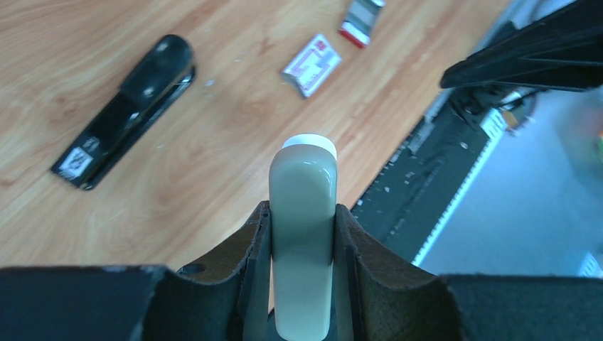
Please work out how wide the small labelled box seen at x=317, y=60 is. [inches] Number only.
1.6

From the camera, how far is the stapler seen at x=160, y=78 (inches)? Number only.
9.3

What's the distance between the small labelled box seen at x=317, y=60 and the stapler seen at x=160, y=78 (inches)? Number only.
6.9

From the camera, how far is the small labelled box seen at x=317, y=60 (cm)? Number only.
34.7

